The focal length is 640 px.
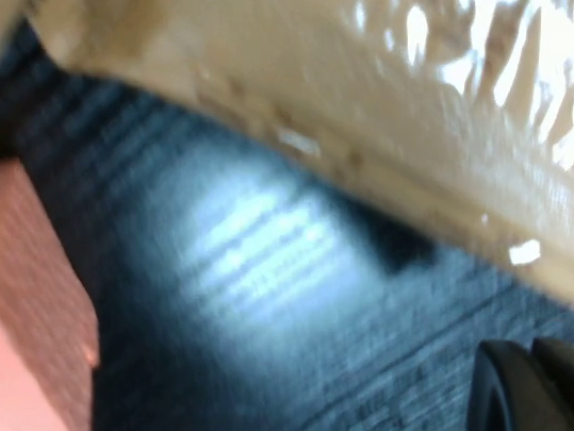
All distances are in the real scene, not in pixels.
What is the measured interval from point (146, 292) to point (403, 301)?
5.5cm

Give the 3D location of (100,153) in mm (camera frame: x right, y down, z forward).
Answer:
(-31, -10, 107)

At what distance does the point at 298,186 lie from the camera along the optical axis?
119 mm

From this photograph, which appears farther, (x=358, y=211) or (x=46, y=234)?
(x=358, y=211)

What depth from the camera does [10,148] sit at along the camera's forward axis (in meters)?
0.10

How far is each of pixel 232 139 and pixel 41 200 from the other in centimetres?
3.4

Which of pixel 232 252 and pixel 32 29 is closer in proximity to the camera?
pixel 32 29

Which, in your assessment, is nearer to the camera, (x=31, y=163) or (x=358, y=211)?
(x=31, y=163)

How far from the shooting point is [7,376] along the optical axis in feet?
0.25

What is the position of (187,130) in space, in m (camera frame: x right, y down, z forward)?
(-0.017, -0.014, 0.108)

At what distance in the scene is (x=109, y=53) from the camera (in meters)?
0.09

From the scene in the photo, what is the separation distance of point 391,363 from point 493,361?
0.05 metres

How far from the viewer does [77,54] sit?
90 millimetres

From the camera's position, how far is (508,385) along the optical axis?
94 mm

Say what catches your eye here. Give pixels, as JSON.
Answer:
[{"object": "taped cardboard wall", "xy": [362, 93]}]

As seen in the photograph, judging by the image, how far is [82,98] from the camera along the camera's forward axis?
10.2cm

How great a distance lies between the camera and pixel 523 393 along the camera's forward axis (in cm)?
9.1

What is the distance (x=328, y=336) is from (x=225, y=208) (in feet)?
0.14
